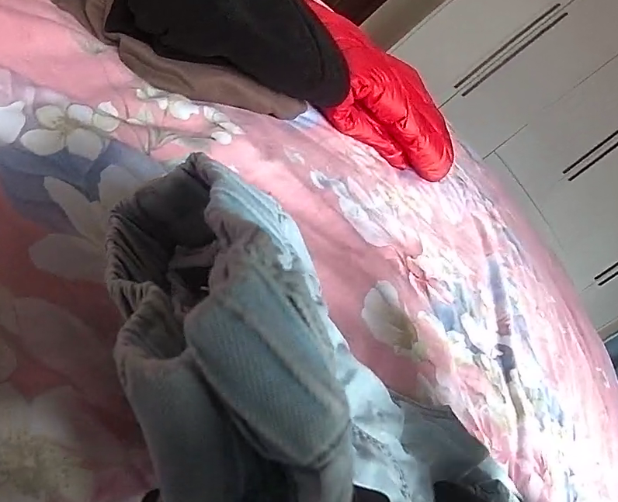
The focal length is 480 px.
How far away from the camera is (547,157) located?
2.487m

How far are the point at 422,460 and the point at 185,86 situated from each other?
30.6 centimetres

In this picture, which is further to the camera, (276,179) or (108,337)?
(276,179)

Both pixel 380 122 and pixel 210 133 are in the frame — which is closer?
pixel 210 133

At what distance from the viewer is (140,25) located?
1.000 feet

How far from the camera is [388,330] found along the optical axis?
1.077 ft

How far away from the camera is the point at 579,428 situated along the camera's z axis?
60.5 cm

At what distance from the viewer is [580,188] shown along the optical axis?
99.69 inches

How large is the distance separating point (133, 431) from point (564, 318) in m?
0.967

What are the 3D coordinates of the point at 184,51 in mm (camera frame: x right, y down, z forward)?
(-91, -156, 334)

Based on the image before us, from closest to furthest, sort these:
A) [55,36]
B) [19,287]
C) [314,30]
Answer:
[19,287], [55,36], [314,30]

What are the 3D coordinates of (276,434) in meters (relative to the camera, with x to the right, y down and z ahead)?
(-0.005, 0.031, 0.076)

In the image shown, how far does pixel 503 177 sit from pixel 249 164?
2.572 metres

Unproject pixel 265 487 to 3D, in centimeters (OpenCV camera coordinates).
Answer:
(-0.8, 4.4, 8.1)

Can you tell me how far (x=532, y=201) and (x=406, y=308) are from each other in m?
2.608

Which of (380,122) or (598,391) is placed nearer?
(380,122)

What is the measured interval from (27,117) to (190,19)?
161 mm

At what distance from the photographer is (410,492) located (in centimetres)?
21.5

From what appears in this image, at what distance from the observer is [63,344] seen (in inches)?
5.90

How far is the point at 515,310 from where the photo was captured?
630 mm

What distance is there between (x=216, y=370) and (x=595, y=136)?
2.924m

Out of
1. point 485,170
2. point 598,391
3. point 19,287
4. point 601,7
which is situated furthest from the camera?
point 601,7

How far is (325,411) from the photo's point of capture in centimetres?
7.8
